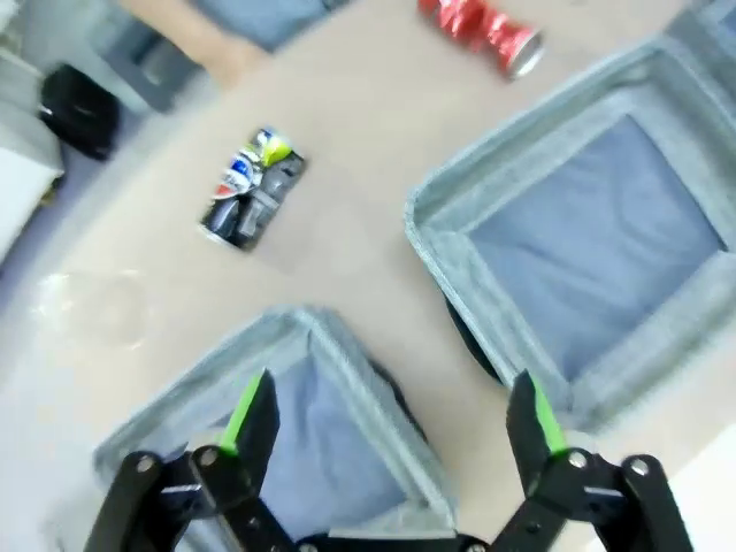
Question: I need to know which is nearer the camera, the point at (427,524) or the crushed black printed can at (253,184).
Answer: Should be the point at (427,524).

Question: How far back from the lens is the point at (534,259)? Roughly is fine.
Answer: 13 inches, roughly.

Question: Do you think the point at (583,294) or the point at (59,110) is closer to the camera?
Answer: The point at (583,294) sits closer.

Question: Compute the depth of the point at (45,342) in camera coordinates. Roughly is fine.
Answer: I'd estimate 18 inches.

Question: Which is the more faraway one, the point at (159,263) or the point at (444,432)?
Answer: The point at (159,263) sits farther back.

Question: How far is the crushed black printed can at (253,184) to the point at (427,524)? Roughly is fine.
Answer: My estimate is 13 inches.

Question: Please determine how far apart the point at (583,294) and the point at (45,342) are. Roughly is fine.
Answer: They're about 26 inches apart.

